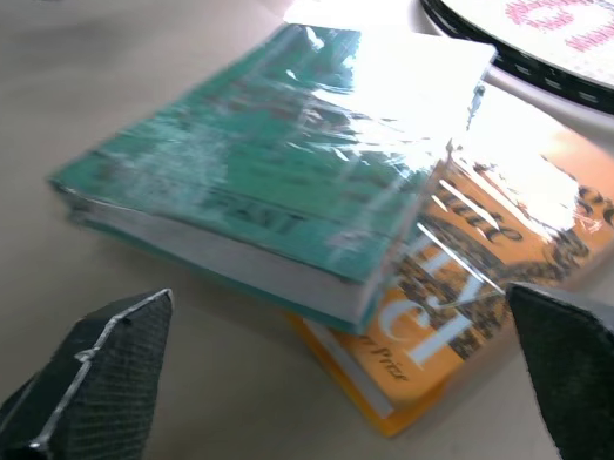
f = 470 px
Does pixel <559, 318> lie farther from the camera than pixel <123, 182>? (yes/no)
no

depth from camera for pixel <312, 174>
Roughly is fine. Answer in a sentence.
The camera is 17 centimeters from pixel <312, 174>.

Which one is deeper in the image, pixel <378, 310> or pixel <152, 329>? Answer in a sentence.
My answer is pixel <378, 310>.

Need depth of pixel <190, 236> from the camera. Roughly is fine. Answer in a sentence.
It's about 15 centimeters away.

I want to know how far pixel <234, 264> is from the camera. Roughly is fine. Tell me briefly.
About 15 centimeters from the camera.

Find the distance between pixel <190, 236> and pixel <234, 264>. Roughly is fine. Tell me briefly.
Roughly 2 centimeters in a straight line.

